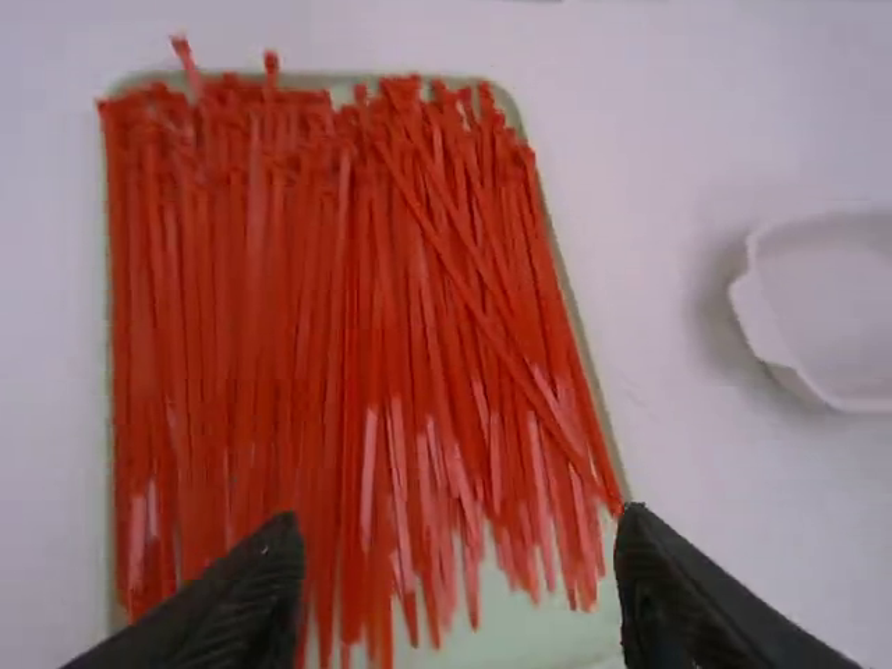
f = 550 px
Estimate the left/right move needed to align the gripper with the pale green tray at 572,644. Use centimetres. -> 5.8 right
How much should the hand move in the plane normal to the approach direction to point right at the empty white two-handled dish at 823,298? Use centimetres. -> 27.2 right / 7.7 down
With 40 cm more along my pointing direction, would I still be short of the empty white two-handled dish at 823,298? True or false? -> False
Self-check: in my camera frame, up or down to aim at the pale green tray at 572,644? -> down
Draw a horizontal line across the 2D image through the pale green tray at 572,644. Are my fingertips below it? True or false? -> False
